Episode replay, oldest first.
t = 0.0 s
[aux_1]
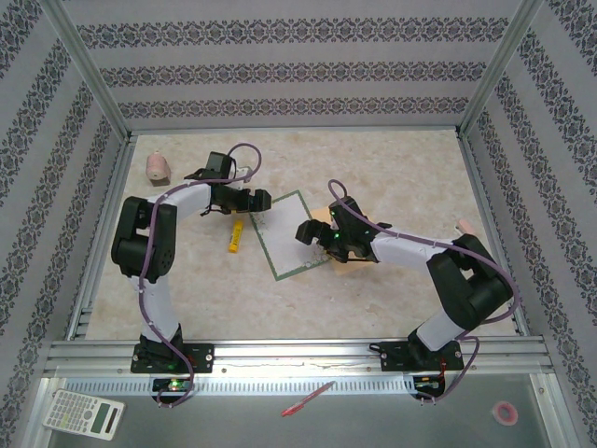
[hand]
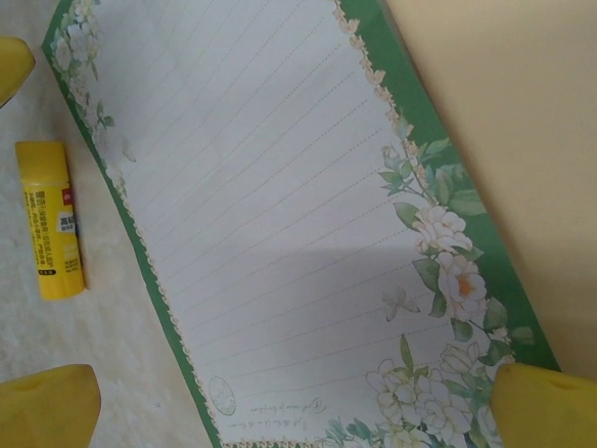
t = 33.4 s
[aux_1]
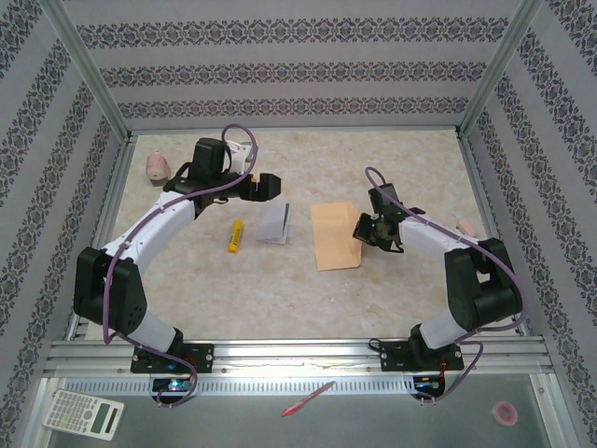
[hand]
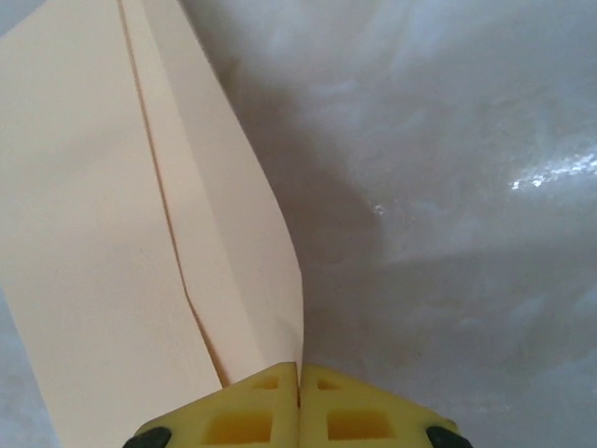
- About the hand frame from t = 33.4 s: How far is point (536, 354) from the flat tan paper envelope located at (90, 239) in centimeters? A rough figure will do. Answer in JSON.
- {"result_cm": 14}
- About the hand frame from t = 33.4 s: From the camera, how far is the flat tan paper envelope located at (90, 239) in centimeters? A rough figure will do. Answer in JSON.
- {"result_cm": 14}
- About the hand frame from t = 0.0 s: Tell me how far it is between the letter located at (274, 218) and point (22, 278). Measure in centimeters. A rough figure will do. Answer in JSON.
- {"result_cm": 31}
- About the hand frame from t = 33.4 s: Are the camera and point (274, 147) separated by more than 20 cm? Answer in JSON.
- {"result": false}
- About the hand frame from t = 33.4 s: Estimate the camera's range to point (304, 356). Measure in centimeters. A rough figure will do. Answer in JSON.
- {"result_cm": 12}
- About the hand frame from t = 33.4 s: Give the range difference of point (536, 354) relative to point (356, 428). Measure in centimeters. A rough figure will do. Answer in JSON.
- {"result_cm": 3}
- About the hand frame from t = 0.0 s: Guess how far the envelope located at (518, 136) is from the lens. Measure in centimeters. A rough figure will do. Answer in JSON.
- {"result_cm": 9}
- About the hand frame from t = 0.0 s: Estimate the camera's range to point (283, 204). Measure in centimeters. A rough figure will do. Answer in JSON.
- {"result_cm": 14}
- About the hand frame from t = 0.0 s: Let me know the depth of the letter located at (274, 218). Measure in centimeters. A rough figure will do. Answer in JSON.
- {"result_cm": 15}
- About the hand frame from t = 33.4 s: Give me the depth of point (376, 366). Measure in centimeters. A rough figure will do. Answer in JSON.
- {"result_cm": 12}
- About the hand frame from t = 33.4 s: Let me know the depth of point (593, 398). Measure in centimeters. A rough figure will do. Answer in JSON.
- {"result_cm": 10}
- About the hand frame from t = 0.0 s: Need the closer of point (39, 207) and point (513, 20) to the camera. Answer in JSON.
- {"result": "point (513, 20)"}
